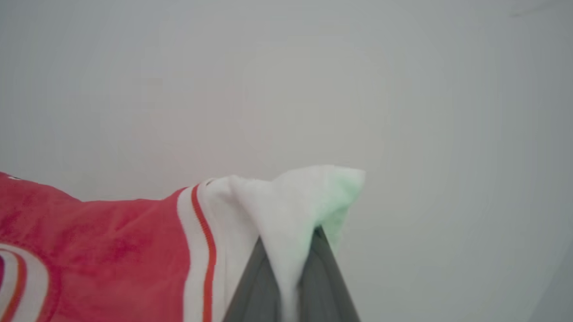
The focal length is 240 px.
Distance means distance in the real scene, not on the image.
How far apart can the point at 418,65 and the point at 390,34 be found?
5.6 centimetres

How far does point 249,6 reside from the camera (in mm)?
307

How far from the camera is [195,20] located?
1.017 feet

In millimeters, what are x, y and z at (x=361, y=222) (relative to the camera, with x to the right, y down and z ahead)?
(101, 82, 325)

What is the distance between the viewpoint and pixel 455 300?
1.074ft

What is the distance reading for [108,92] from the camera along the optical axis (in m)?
0.334

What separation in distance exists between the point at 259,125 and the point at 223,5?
0.514 feet

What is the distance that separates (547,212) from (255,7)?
487 mm

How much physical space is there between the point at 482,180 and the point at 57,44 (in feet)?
2.018

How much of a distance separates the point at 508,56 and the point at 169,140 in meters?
0.473

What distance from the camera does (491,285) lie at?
324 mm

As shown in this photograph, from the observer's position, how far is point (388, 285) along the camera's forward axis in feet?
1.091

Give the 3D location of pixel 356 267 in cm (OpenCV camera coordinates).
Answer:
(9.6, 14.7, 33.3)

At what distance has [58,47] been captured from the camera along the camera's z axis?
0.326 meters

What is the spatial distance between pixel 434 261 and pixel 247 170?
11.03 inches

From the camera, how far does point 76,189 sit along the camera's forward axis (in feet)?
1.166

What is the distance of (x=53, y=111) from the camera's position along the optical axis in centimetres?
34.4

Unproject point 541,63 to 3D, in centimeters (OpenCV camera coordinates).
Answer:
(34.7, -13.3, 31.2)
